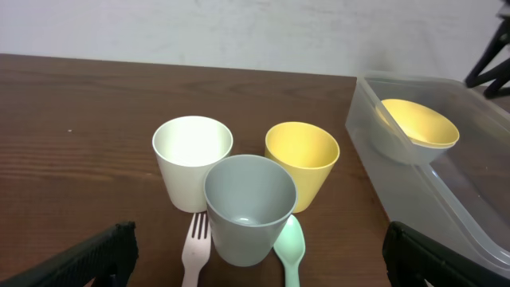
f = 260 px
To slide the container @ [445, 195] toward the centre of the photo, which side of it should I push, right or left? right
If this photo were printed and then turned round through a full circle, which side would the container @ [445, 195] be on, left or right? right
